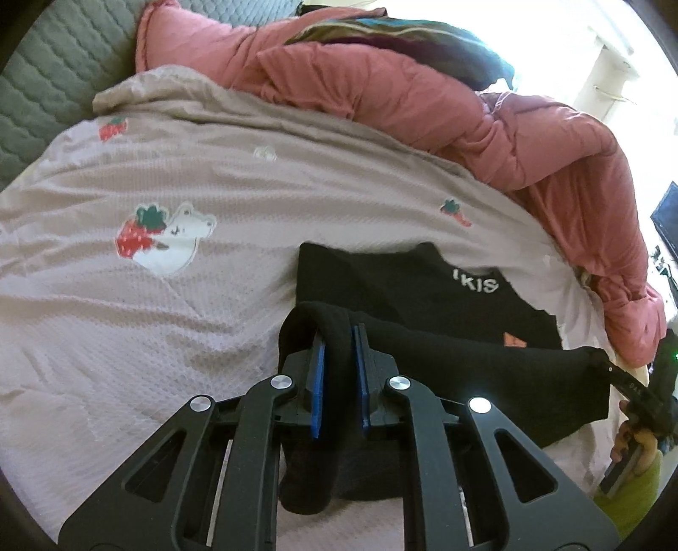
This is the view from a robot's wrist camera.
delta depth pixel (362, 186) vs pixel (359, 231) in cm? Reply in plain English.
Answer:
Relative to pixel (359, 231), pixel (362, 186) is further back by 5.9 centimetres.
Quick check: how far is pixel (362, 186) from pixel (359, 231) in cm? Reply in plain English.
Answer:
In the real scene, pixel (362, 186) and pixel (359, 231) are separated by 9.4 centimetres, point to point.
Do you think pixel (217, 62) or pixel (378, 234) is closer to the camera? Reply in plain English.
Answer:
Comparing pixel (217, 62) with pixel (378, 234), the nearer to the camera is pixel (378, 234).
